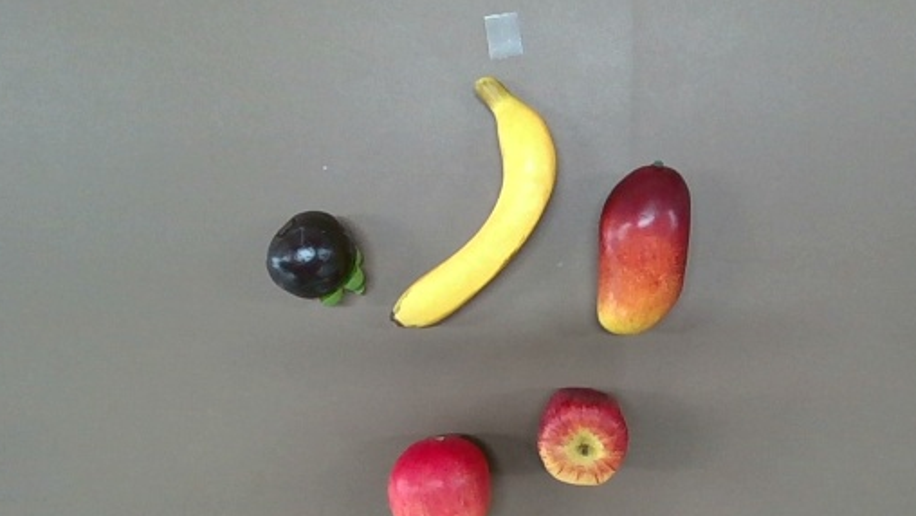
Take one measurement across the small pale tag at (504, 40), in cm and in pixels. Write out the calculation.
Physical size ≈ 3.0 cm
Endpoints: (500, 13), (507, 55)
Size in the image = √((507 - 500)² + (55 - 13)²) = 43 px
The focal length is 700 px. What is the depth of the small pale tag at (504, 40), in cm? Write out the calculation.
Distance from the camera = focal length × physical size / size in the image = 700 × 3.0 / 43 = 48.8 cm
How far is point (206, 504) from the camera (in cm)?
57.6
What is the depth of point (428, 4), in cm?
49.4
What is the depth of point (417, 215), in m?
0.524
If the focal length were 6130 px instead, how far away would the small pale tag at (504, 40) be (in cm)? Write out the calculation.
Distance from the camera = focal length × physical size / size in the image = 6130 × 3.0 / 43 = 427.7 cm
